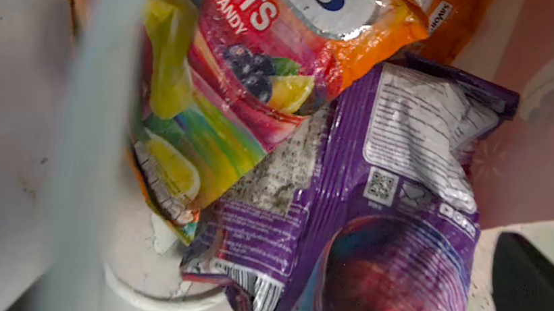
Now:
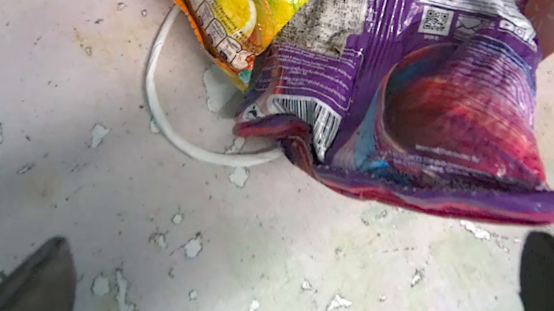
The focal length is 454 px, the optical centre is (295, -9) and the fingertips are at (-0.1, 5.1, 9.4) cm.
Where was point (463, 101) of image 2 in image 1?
[396, 303]
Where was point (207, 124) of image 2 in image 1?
[153, 267]
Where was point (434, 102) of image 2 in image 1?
[370, 295]
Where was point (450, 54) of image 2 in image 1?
[390, 236]
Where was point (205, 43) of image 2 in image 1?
[150, 197]
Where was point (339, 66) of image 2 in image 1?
[284, 227]
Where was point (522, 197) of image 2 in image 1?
out of view
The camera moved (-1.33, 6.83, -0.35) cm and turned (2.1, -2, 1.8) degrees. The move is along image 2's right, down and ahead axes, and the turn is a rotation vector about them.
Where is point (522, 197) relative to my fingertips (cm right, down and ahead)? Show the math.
Match in image 1: out of view, so can't triangulate
Depth ≈ 14.0 cm
Right of the camera ≈ 7.0 cm
Down from the camera ≈ 5.9 cm
From the fingertips = (right, down, depth) - fingertips = (7.0, 5.9, 14.0) - (-0.1, 5.1, 9.4) = (7.1, 0.8, 4.6) cm
If I closed now, would that point be between the fingertips? no
